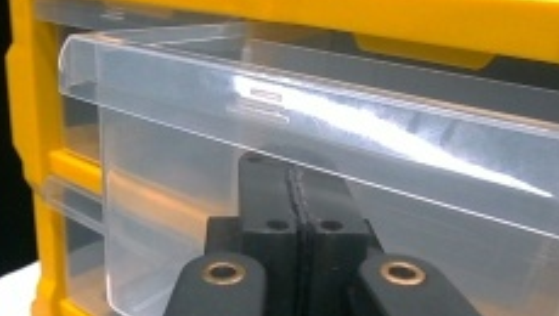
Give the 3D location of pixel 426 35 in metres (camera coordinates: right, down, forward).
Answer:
(0.041, -0.035, 0.154)

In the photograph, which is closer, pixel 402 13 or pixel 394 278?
pixel 394 278

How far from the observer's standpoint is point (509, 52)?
14.3 centimetres

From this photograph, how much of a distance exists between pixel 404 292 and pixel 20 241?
4.343ft

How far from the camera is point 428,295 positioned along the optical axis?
71 millimetres

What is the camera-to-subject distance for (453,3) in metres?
0.149

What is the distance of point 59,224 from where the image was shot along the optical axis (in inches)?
11.27

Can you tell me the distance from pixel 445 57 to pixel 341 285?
9.4 centimetres

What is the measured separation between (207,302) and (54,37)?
0.747 feet

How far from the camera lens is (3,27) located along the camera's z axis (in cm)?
105.7

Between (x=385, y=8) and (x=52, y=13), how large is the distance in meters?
0.158

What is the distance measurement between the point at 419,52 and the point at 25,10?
0.189m

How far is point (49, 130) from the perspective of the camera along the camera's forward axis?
10.58 inches

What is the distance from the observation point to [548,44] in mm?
138

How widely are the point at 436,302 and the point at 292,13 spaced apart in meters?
0.122

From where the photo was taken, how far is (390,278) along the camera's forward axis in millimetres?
75

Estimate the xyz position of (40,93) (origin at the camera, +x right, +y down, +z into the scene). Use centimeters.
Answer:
(-12.1, -3.3, 26.0)

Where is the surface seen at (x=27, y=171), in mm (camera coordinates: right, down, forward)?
(-136, 7, 276)

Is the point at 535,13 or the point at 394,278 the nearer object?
the point at 394,278

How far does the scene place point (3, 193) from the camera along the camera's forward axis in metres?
1.148
